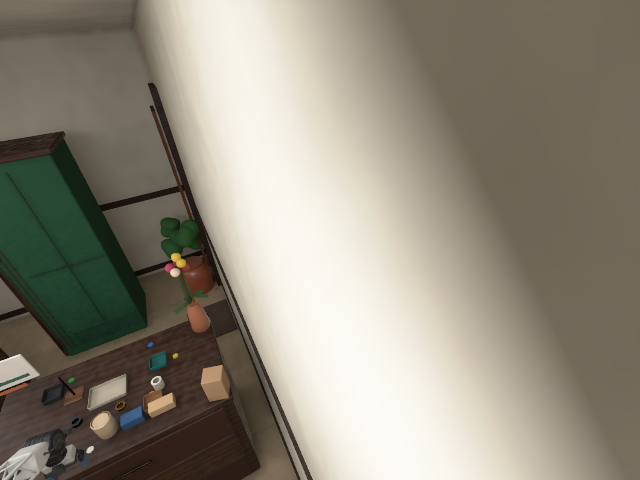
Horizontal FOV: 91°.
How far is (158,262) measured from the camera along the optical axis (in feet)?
13.162

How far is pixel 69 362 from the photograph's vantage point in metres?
2.988

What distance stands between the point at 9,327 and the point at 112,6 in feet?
12.287

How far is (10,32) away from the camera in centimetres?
230.8

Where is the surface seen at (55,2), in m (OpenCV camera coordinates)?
(-1.026, -0.922, 1.219)

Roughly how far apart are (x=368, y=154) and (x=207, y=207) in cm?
156.2

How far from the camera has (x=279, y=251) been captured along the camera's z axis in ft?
1.472

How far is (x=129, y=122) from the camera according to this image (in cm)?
319.1

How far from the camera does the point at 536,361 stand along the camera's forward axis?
118 mm

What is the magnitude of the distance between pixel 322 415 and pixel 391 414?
34.2 centimetres

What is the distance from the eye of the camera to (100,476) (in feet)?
4.759

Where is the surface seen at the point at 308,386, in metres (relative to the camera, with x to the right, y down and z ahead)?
(-0.022, 0.277, 0.594)

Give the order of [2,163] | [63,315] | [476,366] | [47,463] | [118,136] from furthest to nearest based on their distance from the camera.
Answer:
[118,136], [63,315], [2,163], [47,463], [476,366]

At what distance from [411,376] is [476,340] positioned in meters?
0.082

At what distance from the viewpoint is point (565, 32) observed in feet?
0.260

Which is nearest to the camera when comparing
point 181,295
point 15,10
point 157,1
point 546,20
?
point 546,20

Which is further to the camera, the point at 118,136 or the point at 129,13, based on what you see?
the point at 118,136

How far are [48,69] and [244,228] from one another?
3.359m

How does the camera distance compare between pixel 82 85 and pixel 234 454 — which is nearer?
pixel 234 454

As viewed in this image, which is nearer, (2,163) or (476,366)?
(476,366)

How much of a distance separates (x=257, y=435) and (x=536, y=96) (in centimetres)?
271.1

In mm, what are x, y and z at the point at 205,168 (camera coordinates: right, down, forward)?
(-379, -237, 1041)

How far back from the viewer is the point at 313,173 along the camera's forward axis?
0.822 feet
